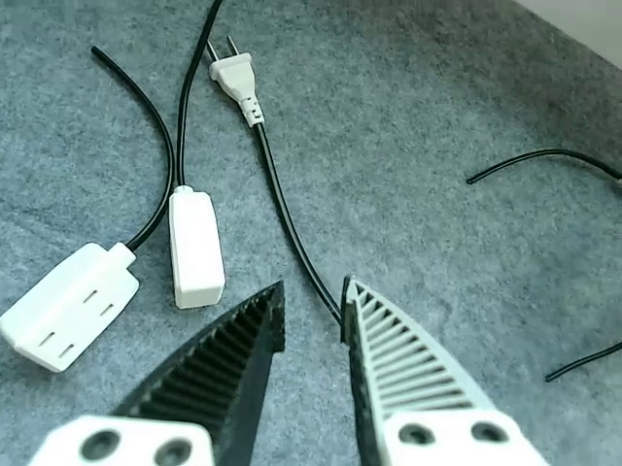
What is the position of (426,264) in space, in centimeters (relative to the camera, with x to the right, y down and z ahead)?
(6.8, 1.9, 25.9)

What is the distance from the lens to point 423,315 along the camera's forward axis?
25.1cm

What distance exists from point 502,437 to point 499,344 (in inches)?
7.98

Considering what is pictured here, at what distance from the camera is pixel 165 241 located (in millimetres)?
220

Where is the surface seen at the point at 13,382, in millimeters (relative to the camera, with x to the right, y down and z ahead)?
(-129, 65, 189)

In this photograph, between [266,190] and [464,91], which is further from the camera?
[464,91]

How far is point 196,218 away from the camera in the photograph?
0.20m

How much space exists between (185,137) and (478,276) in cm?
18.9

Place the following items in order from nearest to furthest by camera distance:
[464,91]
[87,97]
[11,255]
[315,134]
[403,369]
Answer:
[403,369] → [11,255] → [87,97] → [315,134] → [464,91]

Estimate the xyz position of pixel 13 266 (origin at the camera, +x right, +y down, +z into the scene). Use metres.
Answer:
(-0.135, 0.016, 0.199)

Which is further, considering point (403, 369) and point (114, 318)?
point (114, 318)

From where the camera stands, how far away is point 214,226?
0.20 m

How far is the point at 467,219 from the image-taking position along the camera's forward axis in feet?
0.90

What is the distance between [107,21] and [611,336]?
1.175 feet

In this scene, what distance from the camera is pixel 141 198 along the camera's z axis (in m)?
0.22

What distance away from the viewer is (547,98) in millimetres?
317

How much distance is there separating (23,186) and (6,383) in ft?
0.29

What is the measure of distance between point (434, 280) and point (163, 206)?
156 mm

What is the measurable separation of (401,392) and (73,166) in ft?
0.65

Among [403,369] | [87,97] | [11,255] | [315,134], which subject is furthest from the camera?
[315,134]

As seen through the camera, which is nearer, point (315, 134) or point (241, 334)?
point (241, 334)

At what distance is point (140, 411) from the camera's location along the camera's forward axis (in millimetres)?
81

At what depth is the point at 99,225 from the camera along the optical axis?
21.4 centimetres
